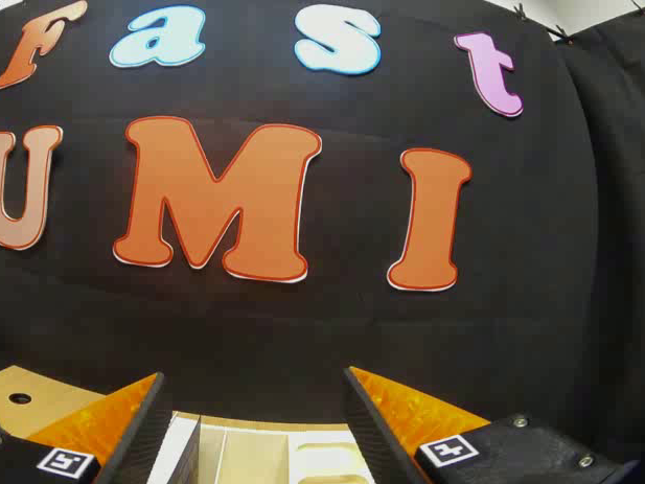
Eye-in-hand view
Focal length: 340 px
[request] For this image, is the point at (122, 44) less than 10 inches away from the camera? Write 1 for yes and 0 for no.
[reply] 0
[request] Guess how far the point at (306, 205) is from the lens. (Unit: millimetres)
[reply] roughly 594 millimetres
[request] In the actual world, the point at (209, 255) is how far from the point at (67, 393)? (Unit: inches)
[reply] roughly 20.9 inches
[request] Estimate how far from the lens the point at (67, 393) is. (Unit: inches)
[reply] roughly 20.9 inches
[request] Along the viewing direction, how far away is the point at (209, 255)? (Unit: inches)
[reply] roughly 22.6 inches
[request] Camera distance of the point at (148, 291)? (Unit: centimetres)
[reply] roughly 57.2 centimetres
